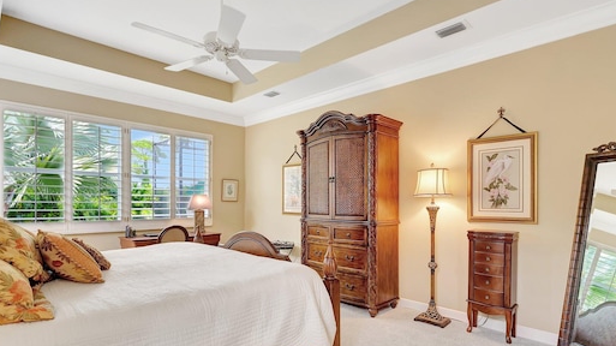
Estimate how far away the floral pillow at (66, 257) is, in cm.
176.9
